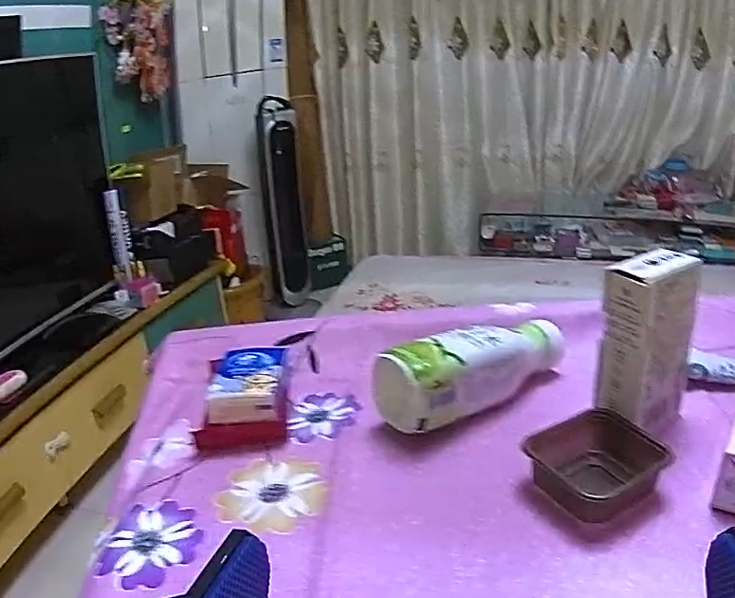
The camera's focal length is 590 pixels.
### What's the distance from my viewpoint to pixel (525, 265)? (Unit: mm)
around 2390mm

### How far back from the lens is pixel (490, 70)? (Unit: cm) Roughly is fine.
around 266cm

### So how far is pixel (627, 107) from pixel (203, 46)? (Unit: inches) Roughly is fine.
around 77in

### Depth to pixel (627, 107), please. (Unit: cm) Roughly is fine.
around 252cm

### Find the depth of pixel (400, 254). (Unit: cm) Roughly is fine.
around 297cm

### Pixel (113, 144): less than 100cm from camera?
nope

